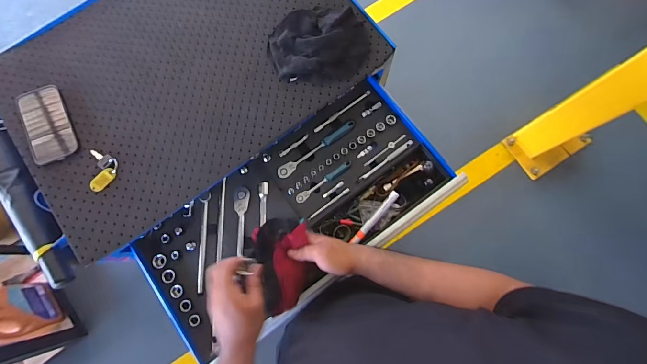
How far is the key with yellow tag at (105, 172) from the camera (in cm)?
61.0
